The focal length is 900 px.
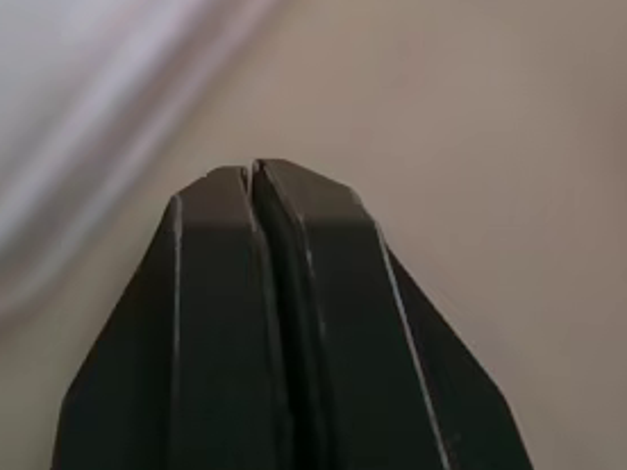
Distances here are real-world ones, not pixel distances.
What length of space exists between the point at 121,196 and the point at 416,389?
3.8 cm

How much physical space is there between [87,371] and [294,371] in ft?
0.050

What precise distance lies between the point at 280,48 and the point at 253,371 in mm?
54

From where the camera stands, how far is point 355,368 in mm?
64

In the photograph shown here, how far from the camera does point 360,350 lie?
0.065 metres

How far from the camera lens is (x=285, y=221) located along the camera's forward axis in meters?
0.075

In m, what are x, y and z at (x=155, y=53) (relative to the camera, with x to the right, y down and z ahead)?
(-0.014, -0.017, 0.080)

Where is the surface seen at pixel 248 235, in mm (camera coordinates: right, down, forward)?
(-5, 0, 72)

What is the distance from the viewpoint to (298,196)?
7.8 cm

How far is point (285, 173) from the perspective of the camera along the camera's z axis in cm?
8.4

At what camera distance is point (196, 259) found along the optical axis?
0.068 meters

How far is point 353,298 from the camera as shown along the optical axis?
0.068m

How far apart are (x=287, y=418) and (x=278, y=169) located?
0.029 meters

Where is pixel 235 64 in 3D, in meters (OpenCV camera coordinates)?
(-0.009, -0.020, 0.103)

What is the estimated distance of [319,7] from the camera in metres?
0.111

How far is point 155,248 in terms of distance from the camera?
7.3cm
